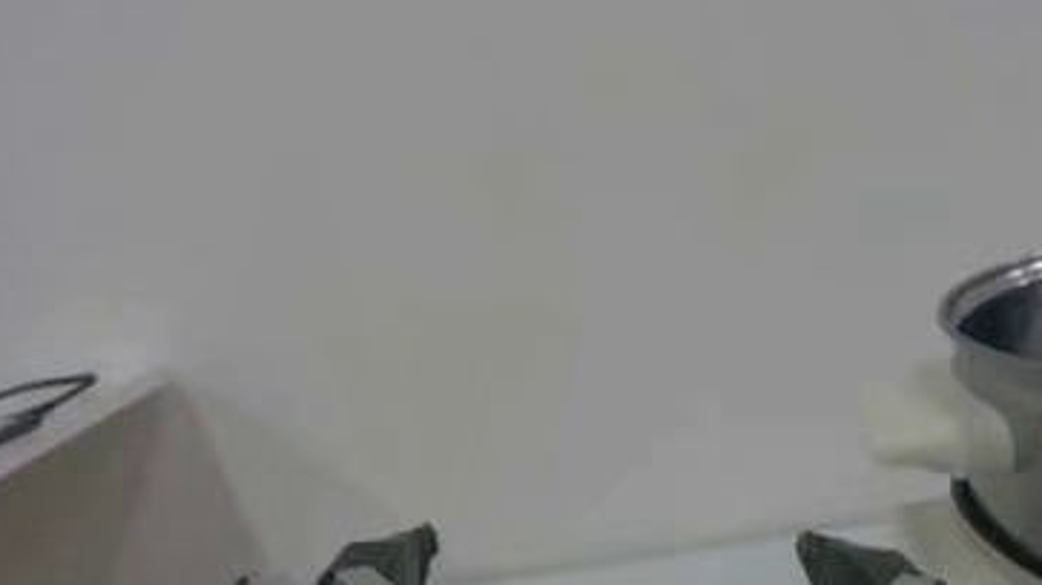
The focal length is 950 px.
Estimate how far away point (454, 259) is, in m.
0.68
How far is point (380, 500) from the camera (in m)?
0.72
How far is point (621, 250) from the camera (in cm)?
66.8
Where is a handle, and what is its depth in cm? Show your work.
Pixel: (937, 431)
Opposite edges: (866, 423), (1001, 413)
Apparent size = √((1001 − 866)² + (423 − 413)²) = 135 px
Actual size ≈ 4.6 cm
Distance from the camera = focal length × actual size / apparent size = 950 × 4.6 / 135 = 32.4 cm
